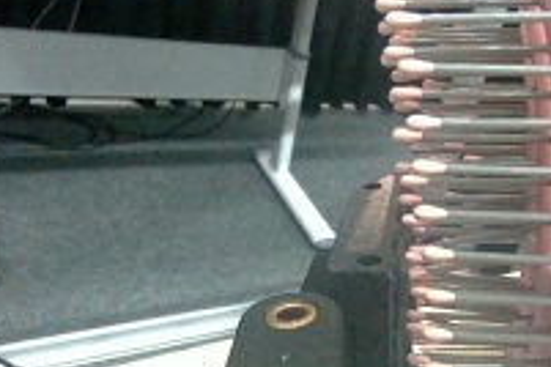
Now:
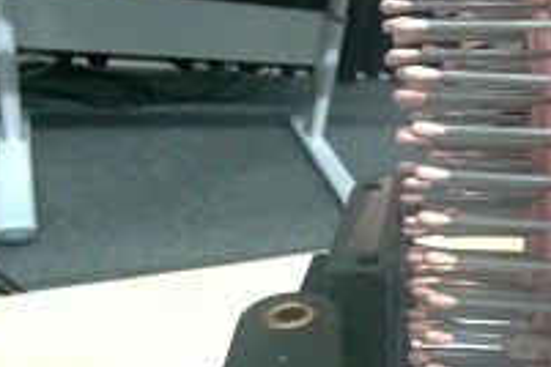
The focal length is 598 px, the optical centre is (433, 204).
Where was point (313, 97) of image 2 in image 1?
[278, 132]
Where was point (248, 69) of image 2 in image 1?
[211, 105]
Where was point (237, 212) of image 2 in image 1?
[203, 252]
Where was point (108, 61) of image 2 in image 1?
[67, 101]
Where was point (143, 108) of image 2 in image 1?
[105, 147]
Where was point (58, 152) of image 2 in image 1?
[17, 197]
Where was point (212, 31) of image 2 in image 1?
[174, 71]
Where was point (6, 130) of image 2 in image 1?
out of view
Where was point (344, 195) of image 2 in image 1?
[311, 230]
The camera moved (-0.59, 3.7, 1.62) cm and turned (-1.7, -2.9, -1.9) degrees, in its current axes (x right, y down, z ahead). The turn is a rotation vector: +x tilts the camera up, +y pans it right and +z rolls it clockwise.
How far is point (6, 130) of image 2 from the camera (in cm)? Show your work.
Match in image 1: out of view, so can't triangulate
Depth by eye ~ 133.8 cm
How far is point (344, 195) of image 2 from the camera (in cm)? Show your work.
Match in image 1: (311, 230)
Lens distortion: small
Without the rotation = (311, 230) rotated by (1.7, 2.9, 1.9) degrees = (342, 209)
Parallax in y = 209 - 195 = 14 px
Pixels from centre = 209 - 204 = 5 px
Depth = (focal length * move down - pixels from centre * move ahead) / parallax = (598 * 3.7 - 5 * 1.62) / 14 = (2212.6 - 8.1) / 14 = 2204.5 / 14 = 157.5 cm
